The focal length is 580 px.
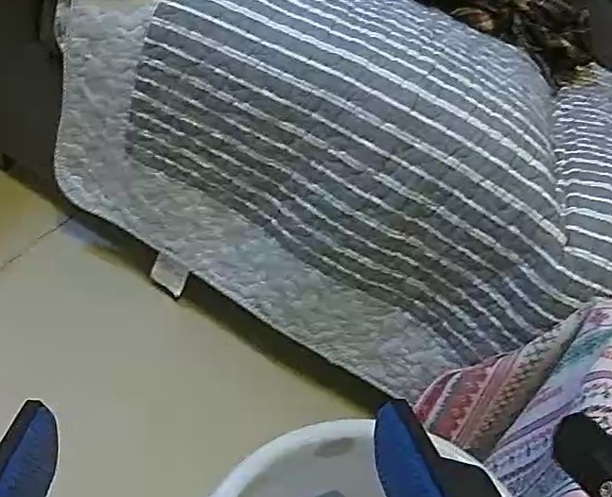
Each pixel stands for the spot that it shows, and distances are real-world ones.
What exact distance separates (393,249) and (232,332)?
0.866 feet

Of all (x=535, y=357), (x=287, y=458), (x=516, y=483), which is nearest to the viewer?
(x=287, y=458)

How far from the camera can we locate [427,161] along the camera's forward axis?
48.5 cm

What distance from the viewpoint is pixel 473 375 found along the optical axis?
0.503m

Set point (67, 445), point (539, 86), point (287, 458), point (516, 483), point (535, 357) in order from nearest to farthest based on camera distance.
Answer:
point (287, 458)
point (516, 483)
point (535, 357)
point (67, 445)
point (539, 86)

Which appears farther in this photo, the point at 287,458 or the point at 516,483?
the point at 516,483

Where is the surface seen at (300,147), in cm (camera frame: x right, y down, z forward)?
(-0.4, -9.1, 52.2)

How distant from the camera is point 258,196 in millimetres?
571

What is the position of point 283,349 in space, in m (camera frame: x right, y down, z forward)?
(-0.027, 0.123, 0.710)

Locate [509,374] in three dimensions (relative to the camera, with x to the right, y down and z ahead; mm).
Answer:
(182, 108, 486)

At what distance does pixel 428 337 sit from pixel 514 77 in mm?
278

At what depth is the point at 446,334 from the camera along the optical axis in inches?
21.86

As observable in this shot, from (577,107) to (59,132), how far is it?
632 millimetres

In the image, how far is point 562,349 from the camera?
0.459 meters

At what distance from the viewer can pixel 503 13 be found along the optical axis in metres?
0.647

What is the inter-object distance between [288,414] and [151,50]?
420mm

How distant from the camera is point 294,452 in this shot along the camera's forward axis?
283 mm

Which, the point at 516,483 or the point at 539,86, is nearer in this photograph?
the point at 516,483

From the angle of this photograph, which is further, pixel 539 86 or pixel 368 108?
pixel 539 86

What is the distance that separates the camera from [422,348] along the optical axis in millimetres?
578

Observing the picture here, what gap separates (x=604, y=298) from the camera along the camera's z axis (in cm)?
45.4

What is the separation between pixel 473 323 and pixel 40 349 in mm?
465

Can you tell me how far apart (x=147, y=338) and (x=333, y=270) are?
24.7 cm
